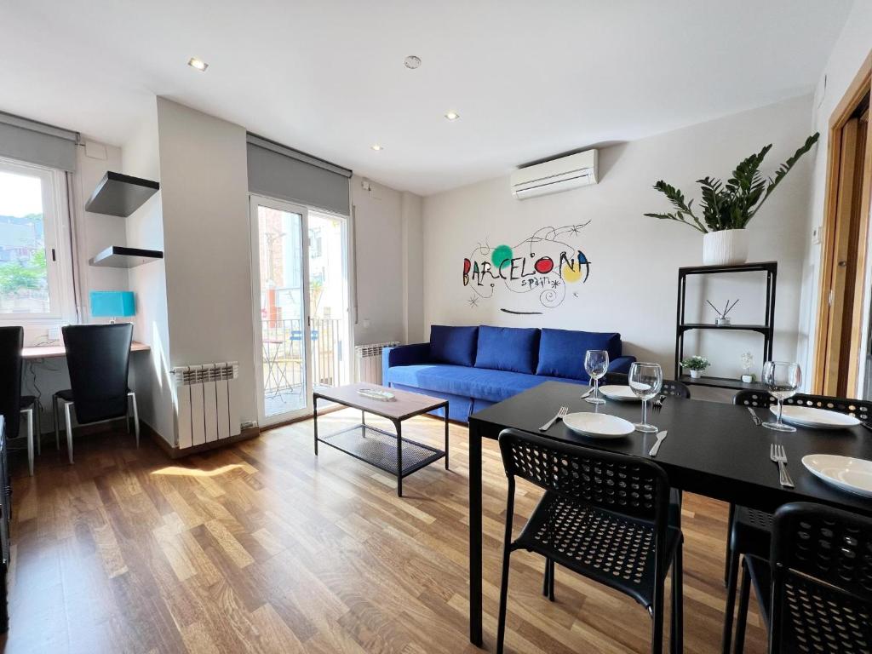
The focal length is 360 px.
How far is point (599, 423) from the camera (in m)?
1.114
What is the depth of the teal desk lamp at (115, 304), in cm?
303.9
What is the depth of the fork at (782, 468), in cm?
87.1
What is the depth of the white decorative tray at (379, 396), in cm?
268.8
